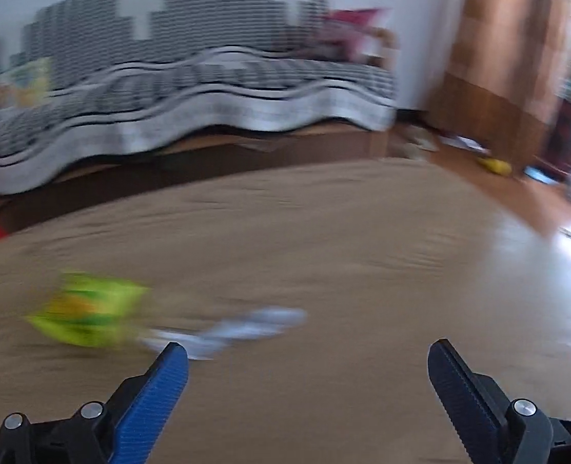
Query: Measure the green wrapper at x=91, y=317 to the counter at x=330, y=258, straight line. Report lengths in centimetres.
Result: Approx. 21.6 centimetres
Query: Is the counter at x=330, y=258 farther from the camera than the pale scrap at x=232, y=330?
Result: Yes
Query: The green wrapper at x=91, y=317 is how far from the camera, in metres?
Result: Approx. 0.192 metres
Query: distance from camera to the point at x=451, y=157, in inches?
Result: Approx. 65.4 inches
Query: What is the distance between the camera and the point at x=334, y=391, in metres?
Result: Approx. 0.195 metres
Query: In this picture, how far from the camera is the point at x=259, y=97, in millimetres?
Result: Approx. 890 millimetres
